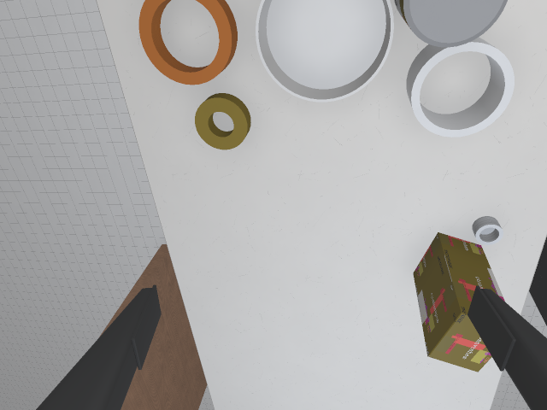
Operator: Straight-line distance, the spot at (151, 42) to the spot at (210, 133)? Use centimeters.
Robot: around 12 cm
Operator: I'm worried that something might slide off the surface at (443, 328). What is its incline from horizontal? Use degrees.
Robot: around 89°
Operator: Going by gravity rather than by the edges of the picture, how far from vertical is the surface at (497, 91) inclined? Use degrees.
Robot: around 0°
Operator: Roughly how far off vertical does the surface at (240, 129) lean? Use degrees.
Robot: around 90°
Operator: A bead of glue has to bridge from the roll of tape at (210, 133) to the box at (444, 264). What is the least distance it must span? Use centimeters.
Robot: around 28 cm
